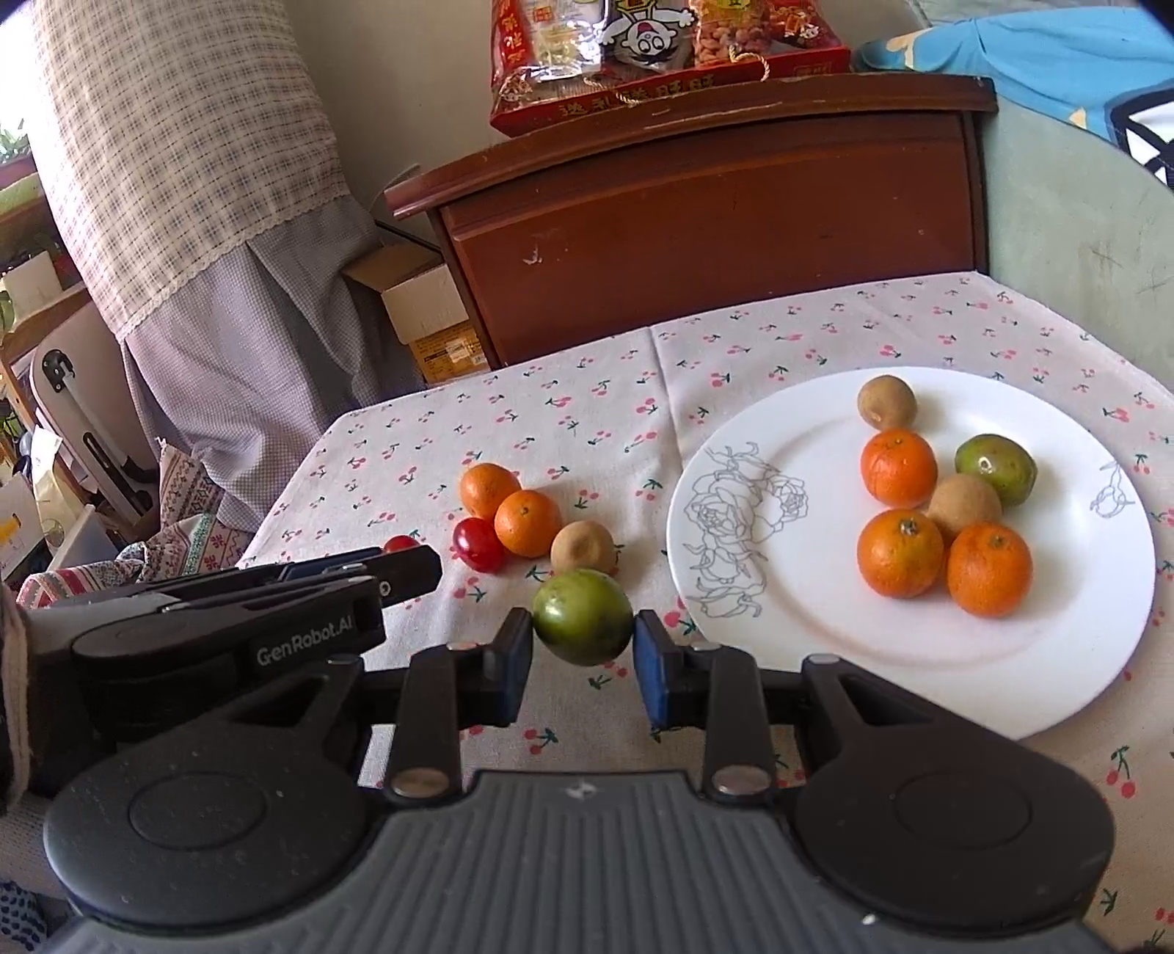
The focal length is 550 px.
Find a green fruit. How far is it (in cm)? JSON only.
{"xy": [580, 610], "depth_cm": 13.5}
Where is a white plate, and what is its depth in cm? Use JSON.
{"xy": [772, 584], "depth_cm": 18.2}
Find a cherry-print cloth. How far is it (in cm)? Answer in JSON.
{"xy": [596, 425], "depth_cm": 31.5}
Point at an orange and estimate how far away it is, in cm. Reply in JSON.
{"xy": [988, 564], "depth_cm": 13.3}
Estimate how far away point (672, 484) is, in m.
0.253
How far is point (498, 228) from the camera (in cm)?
38.9
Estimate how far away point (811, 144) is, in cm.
31.3
